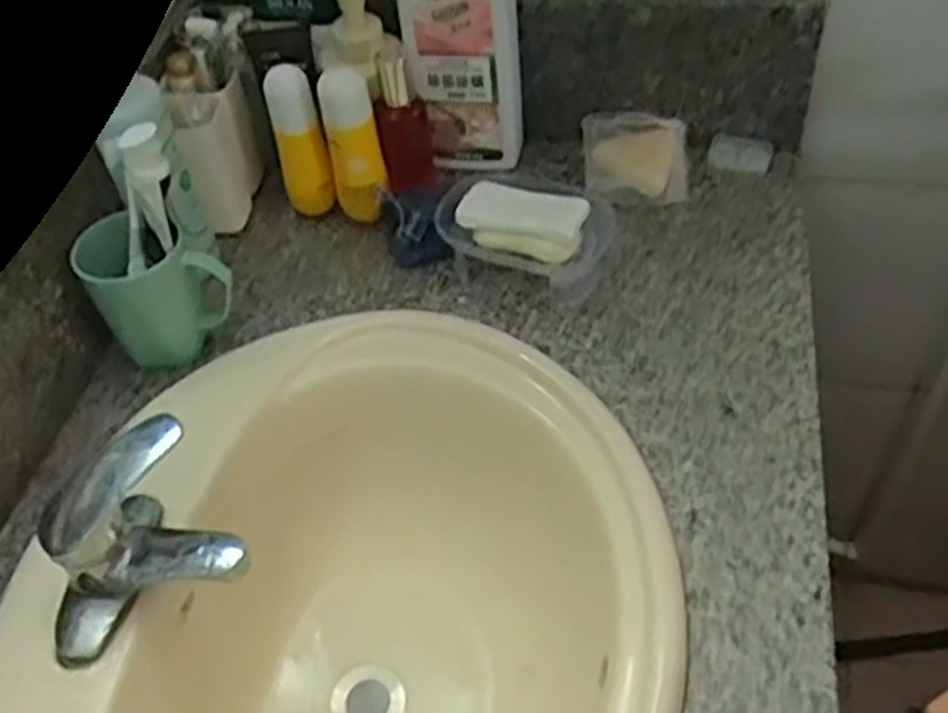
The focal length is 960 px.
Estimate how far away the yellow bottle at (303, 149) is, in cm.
89.6
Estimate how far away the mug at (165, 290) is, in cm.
79.6
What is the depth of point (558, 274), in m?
0.817
